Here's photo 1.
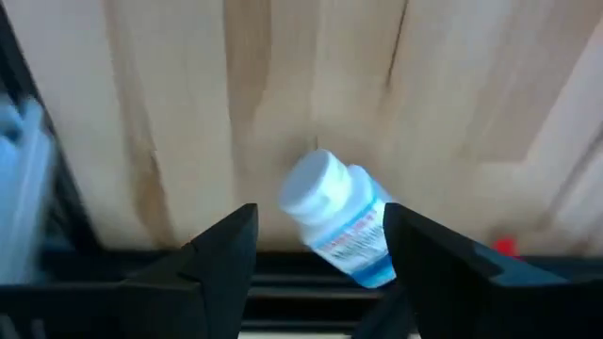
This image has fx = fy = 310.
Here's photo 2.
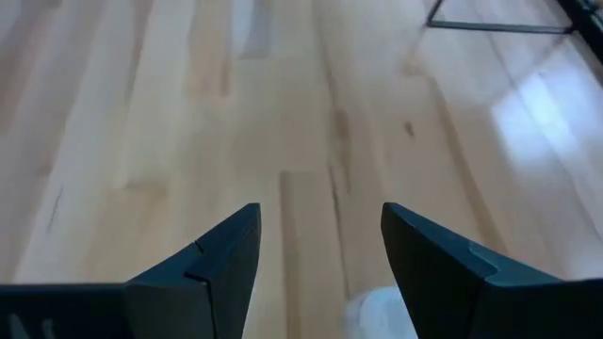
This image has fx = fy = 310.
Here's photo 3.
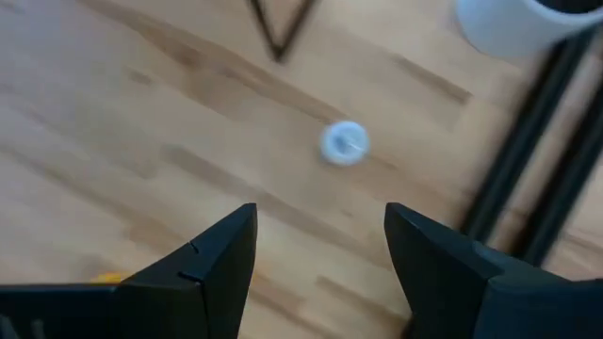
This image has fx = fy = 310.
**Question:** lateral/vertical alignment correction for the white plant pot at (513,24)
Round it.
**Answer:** Right by 16 cm, then up by 8 cm

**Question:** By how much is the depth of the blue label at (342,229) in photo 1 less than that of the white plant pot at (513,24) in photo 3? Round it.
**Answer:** 9 cm

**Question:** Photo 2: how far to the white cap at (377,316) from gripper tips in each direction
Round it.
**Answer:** Right by 4 cm, then down by 11 cm, then forward by 7 cm

